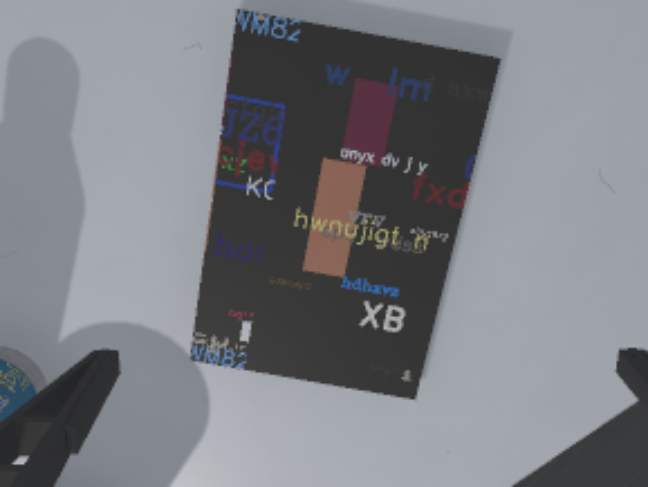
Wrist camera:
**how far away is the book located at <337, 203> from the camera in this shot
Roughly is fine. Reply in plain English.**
Looking through the camera, the book located at <337, 203> is about 16 in away.

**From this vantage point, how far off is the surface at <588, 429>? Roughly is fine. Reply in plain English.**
The distance from the camera to the surface at <588, 429> is 18 in.

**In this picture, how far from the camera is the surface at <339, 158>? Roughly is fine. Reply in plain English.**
Looking through the camera, the surface at <339, 158> is about 16 in away.

